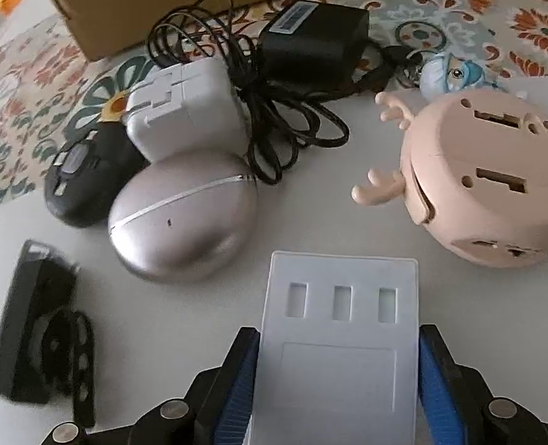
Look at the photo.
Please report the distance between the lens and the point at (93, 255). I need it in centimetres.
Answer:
16.9 centimetres
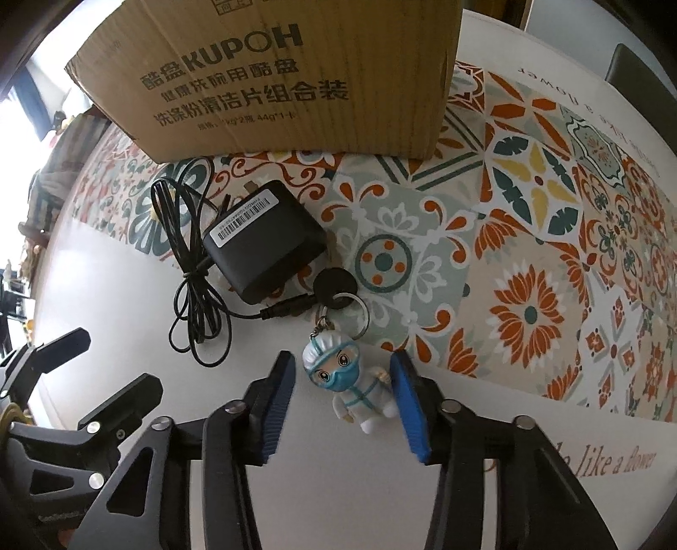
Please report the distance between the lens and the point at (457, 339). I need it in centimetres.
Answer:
12.4 centimetres
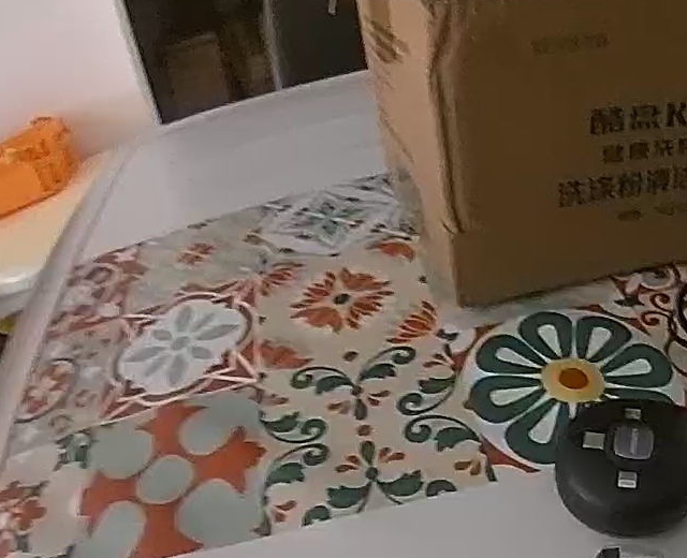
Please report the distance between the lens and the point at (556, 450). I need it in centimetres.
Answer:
21.6 centimetres
